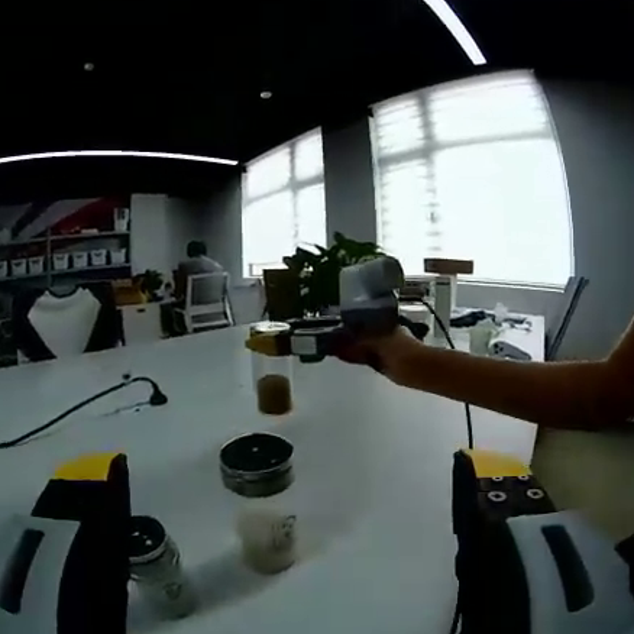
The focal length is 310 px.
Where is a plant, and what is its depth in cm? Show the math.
Position in the image: (317, 267)
Edge pixels: (299, 284), (380, 251)
Size in the image = √((380 - 299)² + (284 - 251)²) = 87 px
Real size ≈ 29.6 cm
Distance = focal length × real size / size in the image = 310 × 29.6 / 87 = 105.5 cm
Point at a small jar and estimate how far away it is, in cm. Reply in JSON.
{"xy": [256, 462], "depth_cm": 18.8}
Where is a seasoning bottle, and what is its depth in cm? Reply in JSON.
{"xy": [272, 369], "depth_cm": 38.9}
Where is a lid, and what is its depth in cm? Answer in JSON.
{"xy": [146, 531], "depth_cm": 14.7}
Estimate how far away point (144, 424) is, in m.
0.459
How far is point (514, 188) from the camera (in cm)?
164.9
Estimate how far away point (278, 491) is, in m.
0.185
